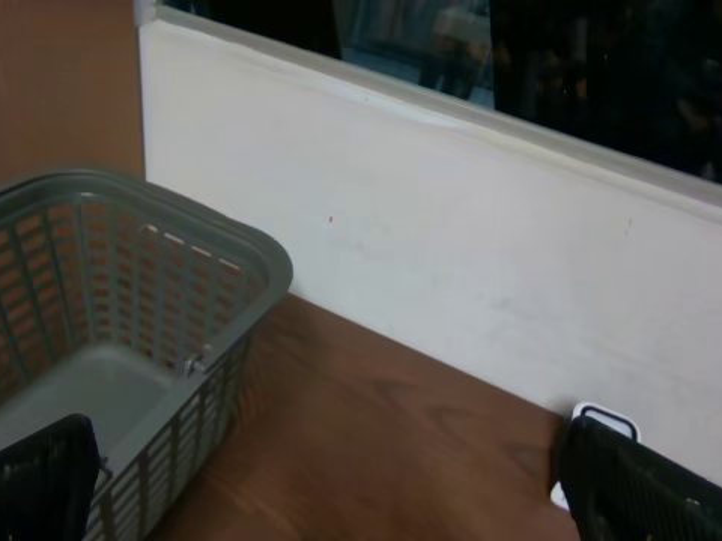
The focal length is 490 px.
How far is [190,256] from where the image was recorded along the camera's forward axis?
0.503 meters

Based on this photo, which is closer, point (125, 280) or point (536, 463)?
point (125, 280)

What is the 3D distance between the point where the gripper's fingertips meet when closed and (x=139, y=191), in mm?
470

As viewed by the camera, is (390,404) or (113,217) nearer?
(113,217)

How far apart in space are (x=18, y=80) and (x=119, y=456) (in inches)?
18.01

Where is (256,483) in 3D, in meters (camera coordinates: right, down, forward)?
(-0.123, 0.249, 0.561)

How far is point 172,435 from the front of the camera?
0.355 meters

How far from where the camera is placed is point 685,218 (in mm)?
561

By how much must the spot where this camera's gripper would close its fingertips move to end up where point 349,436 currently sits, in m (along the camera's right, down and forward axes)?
(-0.008, 0.184, 0.545)

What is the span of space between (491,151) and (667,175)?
0.637 feet

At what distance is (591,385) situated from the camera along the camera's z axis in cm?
71.1

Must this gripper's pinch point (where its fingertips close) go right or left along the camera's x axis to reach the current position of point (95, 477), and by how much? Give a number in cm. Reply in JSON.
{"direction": "left", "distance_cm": 4.6}

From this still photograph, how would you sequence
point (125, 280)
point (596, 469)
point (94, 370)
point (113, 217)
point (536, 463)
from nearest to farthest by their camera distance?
point (596, 469) < point (113, 217) < point (125, 280) < point (94, 370) < point (536, 463)

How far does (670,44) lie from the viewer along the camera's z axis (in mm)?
516

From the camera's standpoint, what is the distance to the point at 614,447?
0.262ft

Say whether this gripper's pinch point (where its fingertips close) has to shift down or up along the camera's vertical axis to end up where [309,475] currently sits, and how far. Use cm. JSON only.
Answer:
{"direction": "down", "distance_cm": 21.4}

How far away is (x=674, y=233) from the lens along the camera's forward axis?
573 millimetres

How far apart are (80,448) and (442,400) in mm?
677

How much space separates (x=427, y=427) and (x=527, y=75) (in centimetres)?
46.4

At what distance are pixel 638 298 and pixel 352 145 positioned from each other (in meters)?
0.406

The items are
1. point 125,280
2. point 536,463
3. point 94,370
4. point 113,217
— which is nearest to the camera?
point 113,217

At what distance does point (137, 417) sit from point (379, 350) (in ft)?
1.193

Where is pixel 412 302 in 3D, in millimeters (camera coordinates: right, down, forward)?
(77, 49, 749)

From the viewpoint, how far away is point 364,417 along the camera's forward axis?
0.669 meters

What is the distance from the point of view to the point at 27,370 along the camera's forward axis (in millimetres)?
536

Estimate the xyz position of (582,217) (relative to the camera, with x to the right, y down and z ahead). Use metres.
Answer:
(0.261, -0.063, 0.597)

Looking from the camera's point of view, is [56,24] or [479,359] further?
[479,359]
